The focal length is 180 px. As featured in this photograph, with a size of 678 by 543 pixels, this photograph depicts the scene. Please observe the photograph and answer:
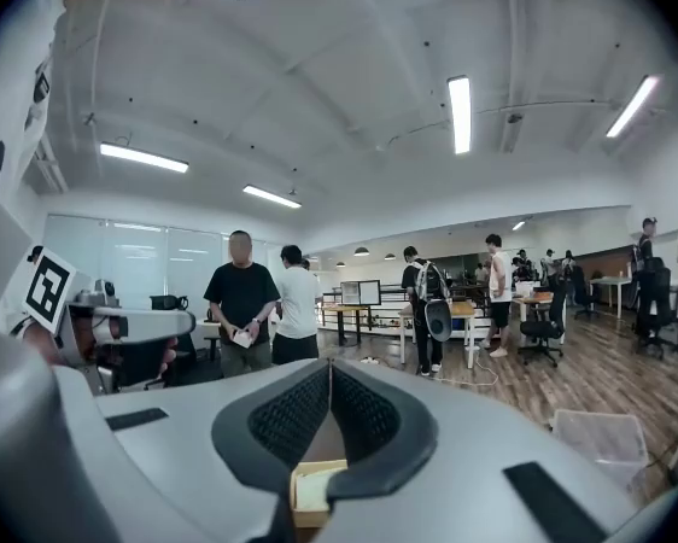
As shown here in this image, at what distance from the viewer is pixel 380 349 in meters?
3.053

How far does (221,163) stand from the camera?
281.5 cm

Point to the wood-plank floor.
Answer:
(590, 372)

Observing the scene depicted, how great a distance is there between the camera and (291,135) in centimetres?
267.1

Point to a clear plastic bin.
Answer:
(602, 432)

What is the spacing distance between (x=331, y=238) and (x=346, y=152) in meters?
2.032

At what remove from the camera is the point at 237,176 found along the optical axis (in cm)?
330.1

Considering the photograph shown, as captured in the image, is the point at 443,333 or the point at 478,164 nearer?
the point at 443,333

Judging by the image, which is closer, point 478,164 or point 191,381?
point 191,381

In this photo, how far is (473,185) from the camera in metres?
2.806

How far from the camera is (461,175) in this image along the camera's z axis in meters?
2.920

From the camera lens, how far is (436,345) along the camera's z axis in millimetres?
2125

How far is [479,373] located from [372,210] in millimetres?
3549

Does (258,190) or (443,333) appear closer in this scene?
(443,333)

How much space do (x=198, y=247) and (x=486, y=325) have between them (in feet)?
19.301

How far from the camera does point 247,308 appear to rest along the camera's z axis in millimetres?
1421

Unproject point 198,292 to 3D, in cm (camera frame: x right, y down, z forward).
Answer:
(-259.7, 39.1, 286.5)

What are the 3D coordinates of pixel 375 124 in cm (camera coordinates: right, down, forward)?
(62.5, -244.6, 254.9)

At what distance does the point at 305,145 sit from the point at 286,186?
1291 millimetres
